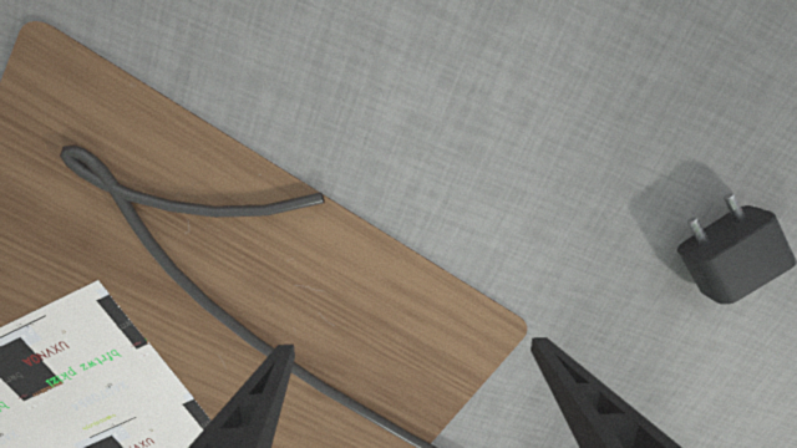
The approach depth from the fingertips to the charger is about six centimetres.
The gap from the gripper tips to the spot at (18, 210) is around nineteen centimetres.
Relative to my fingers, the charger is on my right.
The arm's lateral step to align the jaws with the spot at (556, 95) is seven centimetres right.
